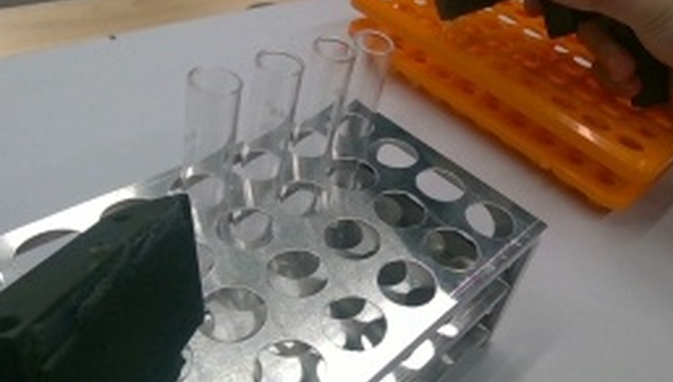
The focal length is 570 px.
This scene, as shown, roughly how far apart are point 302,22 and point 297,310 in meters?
0.345

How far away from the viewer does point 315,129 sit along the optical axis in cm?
22.4

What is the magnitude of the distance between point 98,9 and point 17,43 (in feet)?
0.243

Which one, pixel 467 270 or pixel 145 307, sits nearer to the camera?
pixel 145 307

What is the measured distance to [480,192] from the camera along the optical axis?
0.695 ft

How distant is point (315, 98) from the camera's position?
8.10 inches

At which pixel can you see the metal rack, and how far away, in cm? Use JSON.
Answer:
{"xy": [365, 270], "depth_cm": 17.5}

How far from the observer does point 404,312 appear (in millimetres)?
166

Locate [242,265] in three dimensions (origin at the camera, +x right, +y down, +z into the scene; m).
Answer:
(-0.027, 0.022, 0.172)

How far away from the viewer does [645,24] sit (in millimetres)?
277

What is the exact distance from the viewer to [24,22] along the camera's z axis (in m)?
0.443

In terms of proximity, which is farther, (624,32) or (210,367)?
(624,32)

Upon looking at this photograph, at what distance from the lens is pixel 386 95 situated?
0.397 meters

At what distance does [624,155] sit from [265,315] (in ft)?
0.757

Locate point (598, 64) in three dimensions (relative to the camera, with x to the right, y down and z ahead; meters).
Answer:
(0.160, -0.078, 0.330)

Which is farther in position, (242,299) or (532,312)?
(532,312)

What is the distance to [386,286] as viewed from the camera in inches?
6.82

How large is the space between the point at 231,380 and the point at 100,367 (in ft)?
0.263
